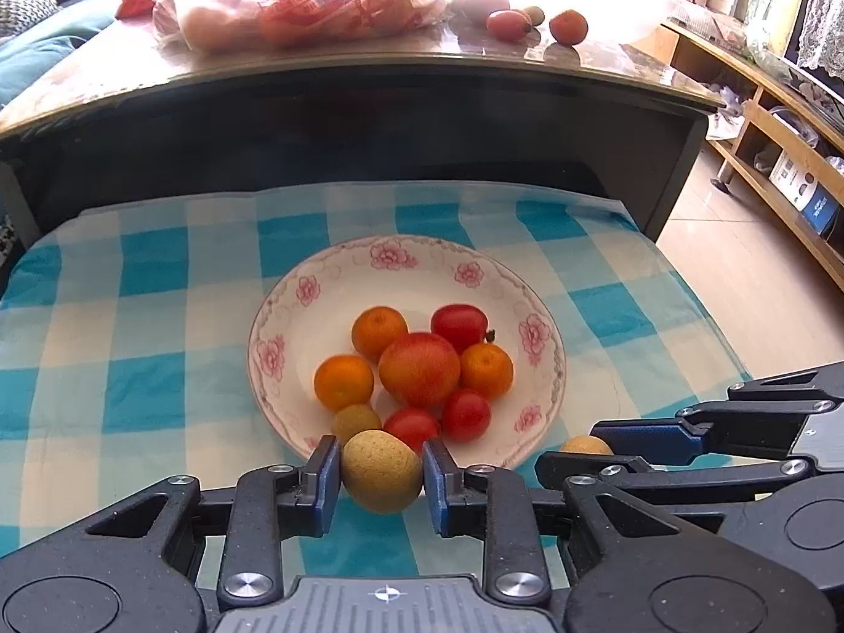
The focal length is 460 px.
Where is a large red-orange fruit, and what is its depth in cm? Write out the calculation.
Position in the image: (420, 366)
Endpoints: (393, 396), (448, 342)
Size in the image = sqrt((448 - 393)**2 + (396 - 342)**2) = 77 px
Physical size ~ 4.2 cm
Distance = focal length * physical size / size in the image = 460 * 4.2 / 77 = 25.1 cm
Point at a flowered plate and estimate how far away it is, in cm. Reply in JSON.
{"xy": [303, 322], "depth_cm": 28.7}
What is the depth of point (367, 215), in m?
0.362
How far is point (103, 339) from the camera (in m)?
0.278
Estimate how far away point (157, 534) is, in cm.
7.1
